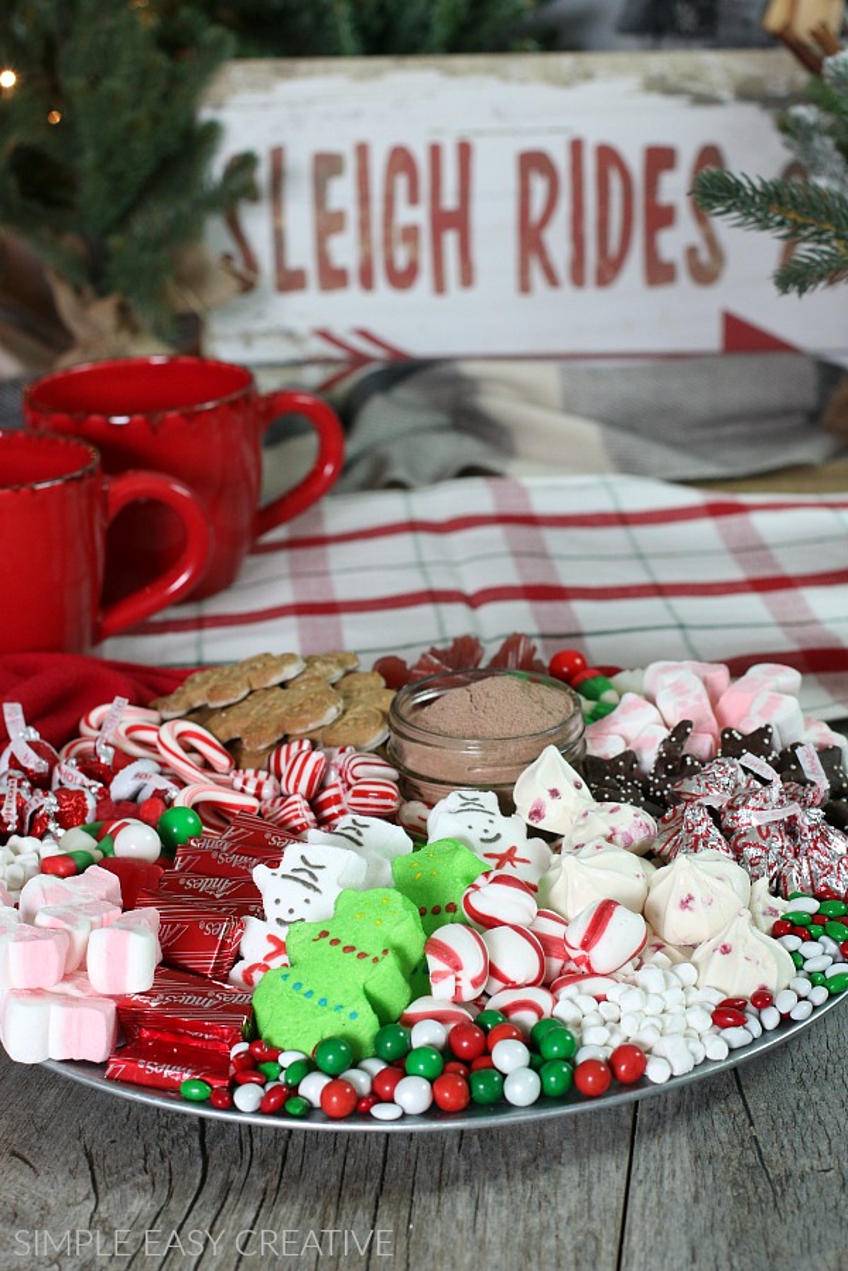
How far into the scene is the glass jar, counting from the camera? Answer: From where the picture was taken, the glass jar is about 79.7 cm away.
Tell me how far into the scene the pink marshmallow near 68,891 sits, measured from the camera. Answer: The camera is separated from the pink marshmallow near 68,891 by 71.8 cm.
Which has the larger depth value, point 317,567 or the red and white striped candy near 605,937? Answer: Of the pair point 317,567 and the red and white striped candy near 605,937, the one farther out is point 317,567.
